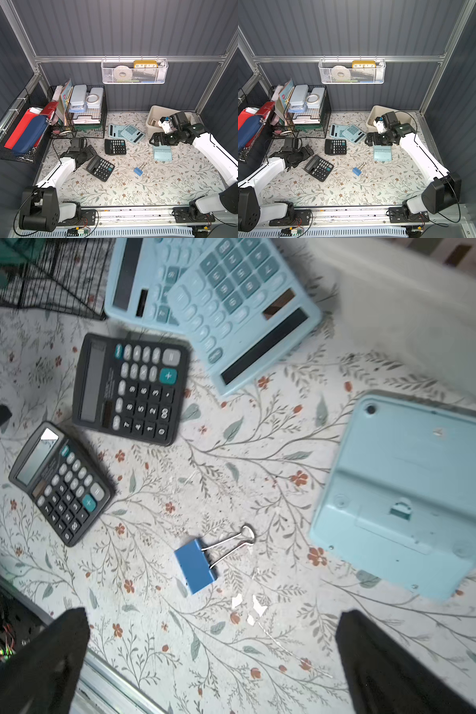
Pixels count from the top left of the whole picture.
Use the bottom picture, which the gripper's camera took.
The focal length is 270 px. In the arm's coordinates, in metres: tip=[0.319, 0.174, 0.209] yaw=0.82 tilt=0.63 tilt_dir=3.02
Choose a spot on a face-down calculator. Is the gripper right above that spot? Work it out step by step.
Face-down calculator: pixel (415, 493)
Going straight down, the gripper lands at: (292, 528)
Error right in the picture ~ 0.103 m
Error up in the picture ~ 0.039 m
Picture right, in the arm's axes = (cos(yaw), sin(yaw)) = (cos(0.82), sin(0.82)) = (0.682, 0.731)
Picture up, in the arm's axes = (-sin(yaw), cos(yaw)) = (-0.731, 0.682)
Move = error right * picture right + error up * picture up = 0.103 * (0.682, 0.731) + 0.039 * (-0.731, 0.682) = (0.042, 0.102) m
Goal = tip + move = (0.319, 0.174) + (0.042, 0.102) = (0.361, 0.276) m
Distance to move = sqrt(0.042**2 + 0.102**2) = 0.110 m
Lined up (within 0.02 m)? 0.110 >= 0.02, so no
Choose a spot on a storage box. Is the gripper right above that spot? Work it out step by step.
Storage box: pixel (463, 320)
Going straight down, the gripper lands at: (292, 528)
Error right in the picture ~ 0.094 m
Error up in the picture ~ 0.118 m
Picture right, in the arm's axes = (cos(yaw), sin(yaw)) = (cos(0.82), sin(0.82)) = (0.682, 0.731)
Picture up, in the arm's axes = (-sin(yaw), cos(yaw)) = (-0.731, 0.682)
Move = error right * picture right + error up * picture up = 0.094 * (0.682, 0.731) + 0.118 * (-0.731, 0.682) = (-0.022, 0.149) m
Goal = tip + move = (0.319, 0.174) + (-0.022, 0.149) = (0.297, 0.323) m
Distance to move = sqrt((-0.022)**2 + 0.149**2) = 0.151 m
Lined up (within 0.02 m)? 0.151 >= 0.02, so no
